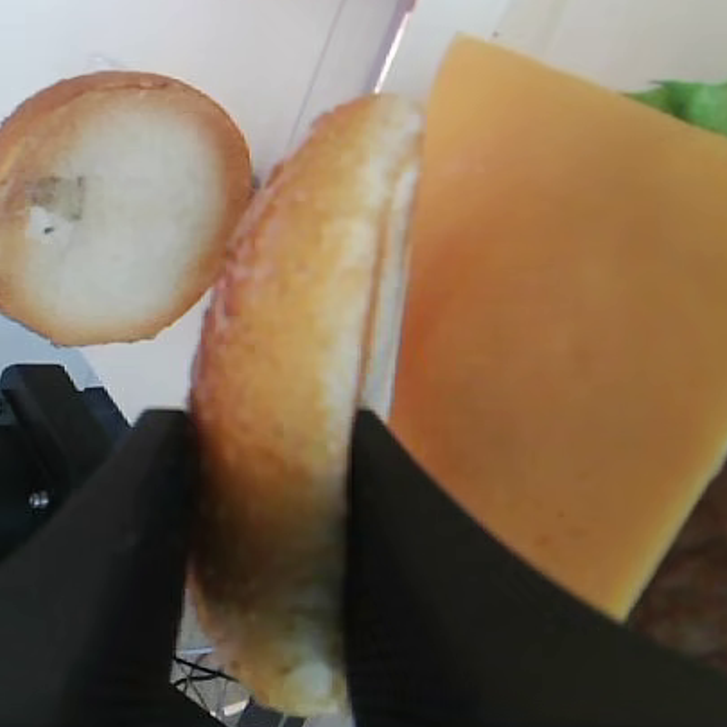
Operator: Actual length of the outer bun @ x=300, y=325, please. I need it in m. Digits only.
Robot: 0.076
